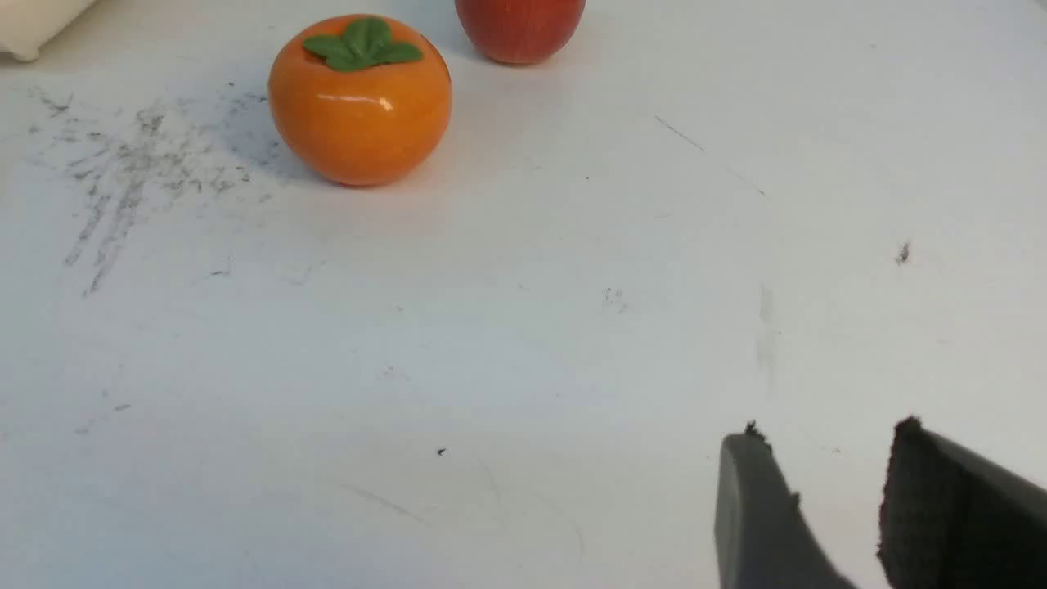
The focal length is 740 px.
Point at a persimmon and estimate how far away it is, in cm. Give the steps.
Location: (359, 107)
Endpoints: (298, 33), (424, 159)
Span in pixels = sqrt((424 - 298)**2 + (159 - 33)**2) = 178 px
Actual span ~ 8.1 cm
Distance = focal length * actual span / span in pixels = 740 * 8.1 / 178 = 33.7 cm
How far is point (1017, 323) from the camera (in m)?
0.335
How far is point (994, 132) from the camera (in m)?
0.463
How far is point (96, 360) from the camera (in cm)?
26.9
